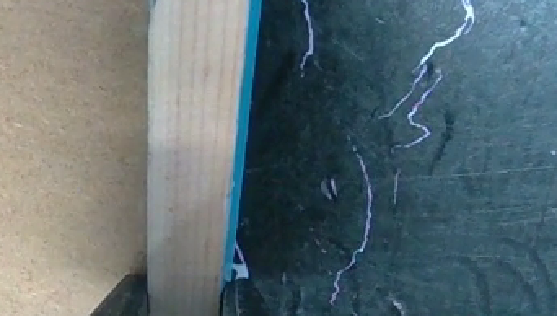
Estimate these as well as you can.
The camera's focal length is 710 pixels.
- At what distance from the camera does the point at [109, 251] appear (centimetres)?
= 14.5
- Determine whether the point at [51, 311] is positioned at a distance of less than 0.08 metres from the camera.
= no
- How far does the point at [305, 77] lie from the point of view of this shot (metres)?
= 0.127
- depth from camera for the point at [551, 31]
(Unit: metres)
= 0.119
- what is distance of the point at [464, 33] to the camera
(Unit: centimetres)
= 12.0
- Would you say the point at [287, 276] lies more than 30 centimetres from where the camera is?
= no
